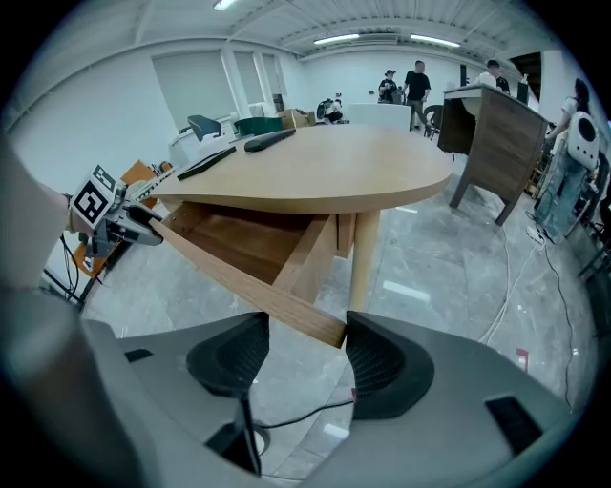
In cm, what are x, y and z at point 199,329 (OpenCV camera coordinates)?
(-5.1, 4.3, 5.3)

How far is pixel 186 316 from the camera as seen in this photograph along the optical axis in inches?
19.20

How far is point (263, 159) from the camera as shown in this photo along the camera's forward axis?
202mm

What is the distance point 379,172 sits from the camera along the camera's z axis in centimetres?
11.3

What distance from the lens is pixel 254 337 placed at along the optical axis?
72 millimetres

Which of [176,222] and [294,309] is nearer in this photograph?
[294,309]

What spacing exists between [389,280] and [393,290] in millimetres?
40

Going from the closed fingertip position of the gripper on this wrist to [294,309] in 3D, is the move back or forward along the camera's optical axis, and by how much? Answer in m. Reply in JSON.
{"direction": "back", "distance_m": 0.025}

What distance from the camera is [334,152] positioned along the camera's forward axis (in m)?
0.169

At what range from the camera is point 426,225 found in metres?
0.617

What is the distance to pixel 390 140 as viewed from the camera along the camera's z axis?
19.3 cm

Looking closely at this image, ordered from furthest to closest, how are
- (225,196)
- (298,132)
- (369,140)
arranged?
(298,132) > (369,140) > (225,196)

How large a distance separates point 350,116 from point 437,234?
1.749m

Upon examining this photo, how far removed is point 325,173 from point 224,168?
0.209 m

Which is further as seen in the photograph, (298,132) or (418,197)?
(298,132)

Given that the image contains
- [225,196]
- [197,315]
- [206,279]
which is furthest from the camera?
[206,279]

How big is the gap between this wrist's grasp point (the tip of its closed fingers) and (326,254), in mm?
58

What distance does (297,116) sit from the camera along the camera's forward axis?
10.185ft

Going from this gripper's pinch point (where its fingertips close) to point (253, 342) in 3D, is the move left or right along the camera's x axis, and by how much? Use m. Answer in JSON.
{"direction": "left", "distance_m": 0.023}

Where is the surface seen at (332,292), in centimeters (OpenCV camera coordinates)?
(10.1, 18.5, 49.5)

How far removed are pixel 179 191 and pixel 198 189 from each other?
3.33 inches

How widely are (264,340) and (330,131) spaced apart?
423mm

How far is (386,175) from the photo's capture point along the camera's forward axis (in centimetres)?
10.9

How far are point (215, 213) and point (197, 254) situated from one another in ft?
0.583

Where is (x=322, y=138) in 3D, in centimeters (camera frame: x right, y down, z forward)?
(3.4, -20.2, 24.4)

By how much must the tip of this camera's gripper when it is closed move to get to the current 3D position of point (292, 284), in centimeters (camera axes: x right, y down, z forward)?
(-0.2, -2.2, -0.7)

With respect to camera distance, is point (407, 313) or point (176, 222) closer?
point (176, 222)
